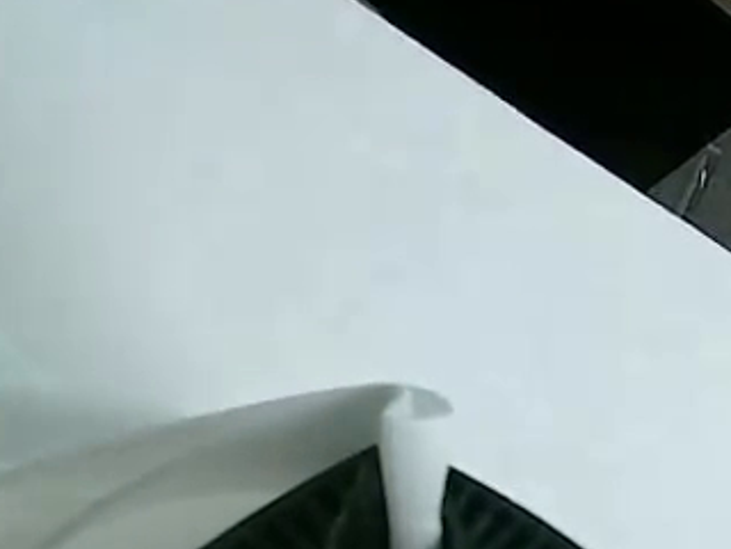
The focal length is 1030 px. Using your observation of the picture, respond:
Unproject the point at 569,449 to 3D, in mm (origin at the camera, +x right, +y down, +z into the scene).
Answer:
(70, 60, 348)

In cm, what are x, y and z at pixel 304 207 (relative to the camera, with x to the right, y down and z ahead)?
(-2.1, -2.3, 36.1)

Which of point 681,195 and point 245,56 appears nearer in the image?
point 245,56

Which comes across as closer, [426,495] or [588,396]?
[426,495]

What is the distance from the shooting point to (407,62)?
398 mm

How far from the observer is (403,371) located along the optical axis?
345 mm

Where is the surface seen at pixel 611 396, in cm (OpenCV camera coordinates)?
(8.8, 4.4, 36.0)

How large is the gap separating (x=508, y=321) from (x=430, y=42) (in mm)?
905

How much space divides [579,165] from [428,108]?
0.063 meters

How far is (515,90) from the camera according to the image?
3.939 ft

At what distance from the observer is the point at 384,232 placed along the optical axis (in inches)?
14.38

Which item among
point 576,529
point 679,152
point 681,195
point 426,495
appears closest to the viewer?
point 426,495

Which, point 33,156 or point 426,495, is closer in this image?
point 426,495

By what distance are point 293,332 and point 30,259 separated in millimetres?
83

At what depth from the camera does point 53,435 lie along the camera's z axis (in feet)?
0.988

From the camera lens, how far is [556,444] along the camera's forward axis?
34.8cm

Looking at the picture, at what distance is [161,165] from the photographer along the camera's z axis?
1.162 feet

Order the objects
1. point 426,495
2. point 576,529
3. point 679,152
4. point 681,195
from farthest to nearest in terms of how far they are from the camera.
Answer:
point 681,195, point 679,152, point 576,529, point 426,495

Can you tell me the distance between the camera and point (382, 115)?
1.263 feet

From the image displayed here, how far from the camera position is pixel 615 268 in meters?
0.384

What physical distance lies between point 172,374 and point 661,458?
171mm

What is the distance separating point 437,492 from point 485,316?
0.230 metres

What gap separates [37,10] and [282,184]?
0.099 meters
